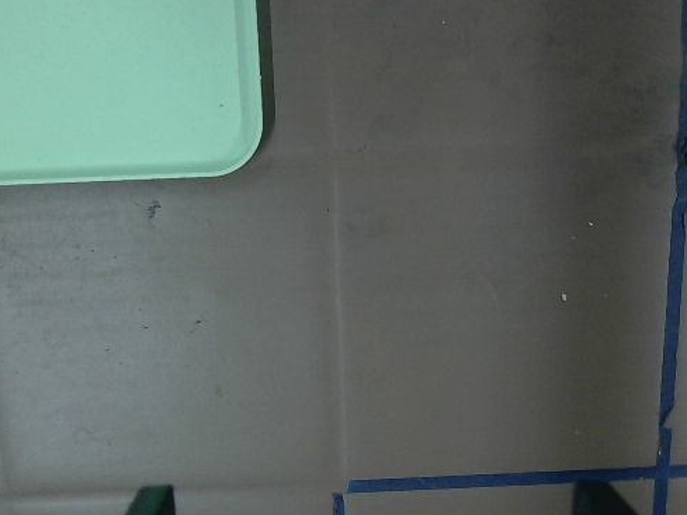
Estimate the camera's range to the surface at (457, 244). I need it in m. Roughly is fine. 0.45
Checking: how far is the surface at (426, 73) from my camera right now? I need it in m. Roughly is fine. 0.43
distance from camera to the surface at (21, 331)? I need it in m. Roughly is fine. 0.45
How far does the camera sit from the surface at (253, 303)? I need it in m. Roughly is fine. 0.45
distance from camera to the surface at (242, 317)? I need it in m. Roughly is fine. 0.45
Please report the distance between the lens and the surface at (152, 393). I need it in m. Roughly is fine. 0.46
